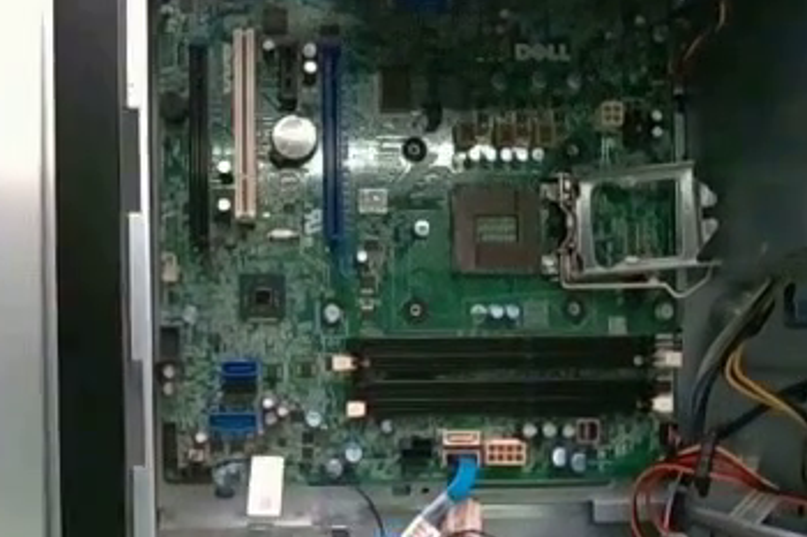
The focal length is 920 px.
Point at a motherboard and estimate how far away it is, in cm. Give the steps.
Location: (432, 215)
Edge pixels: (427, 14), (427, 480)
Apparent size = 480 - 14 = 466 px
Physical size: about 21.9 cm
Depth = focal length * physical size / apparent size = 920 * 21.9 / 466 = 43.2 cm
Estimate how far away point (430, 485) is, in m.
0.438
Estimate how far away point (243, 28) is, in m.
0.421
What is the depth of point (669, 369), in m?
0.428
